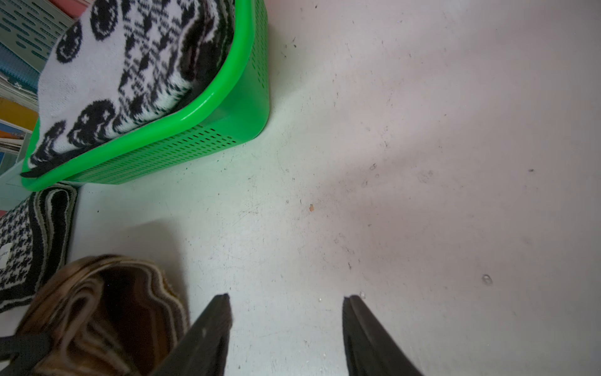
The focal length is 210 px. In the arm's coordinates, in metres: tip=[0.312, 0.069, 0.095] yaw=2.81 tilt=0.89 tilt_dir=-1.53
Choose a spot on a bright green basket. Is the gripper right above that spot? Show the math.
Bright green basket: pixel (222, 120)
Where the gripper would land: (336, 291)
Offset right in the image ≈ -0.078 m
Offset up in the image ≈ 0.130 m
Image right, in the arm's axes = (cos(yaw), sin(yaw)) = (cos(2.81), sin(2.81)) = (-0.946, 0.326)
Image up, in the arm's axes = (-sin(yaw), cos(yaw)) = (-0.326, -0.946)
Move = offset right · image right + offset up · image up = -0.078 · (-0.946, 0.326) + 0.130 · (-0.326, -0.946) = (0.031, -0.148) m
Goal = tip + move = (0.312, 0.069) + (0.031, -0.148) = (0.343, -0.079) m
Distance to move = √(0.031² + (-0.148)²) = 0.151 m
Lined up (within 0.02 m)? 0.151 ≥ 0.02, so no
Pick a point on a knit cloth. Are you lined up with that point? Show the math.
Knit cloth: pixel (141, 51)
Where the gripper would land: (336, 291)
Offset right in the image ≈ -0.156 m
Offset up in the image ≈ 0.202 m
Image right, in the arm's axes = (cos(yaw), sin(yaw)) = (cos(2.81), sin(2.81)) = (-0.946, 0.326)
Image up, in the arm's axes = (-sin(yaw), cos(yaw)) = (-0.326, -0.946)
Move = offset right · image right + offset up · image up = -0.156 · (-0.946, 0.326) + 0.202 · (-0.326, -0.946) = (0.082, -0.242) m
Goal = tip + move = (0.312, 0.069) + (0.082, -0.242) = (0.394, -0.173) m
Distance to move = √(0.082² + (-0.242)²) = 0.256 m
Lined up (within 0.02 m)? 0.256 ≥ 0.02, so no
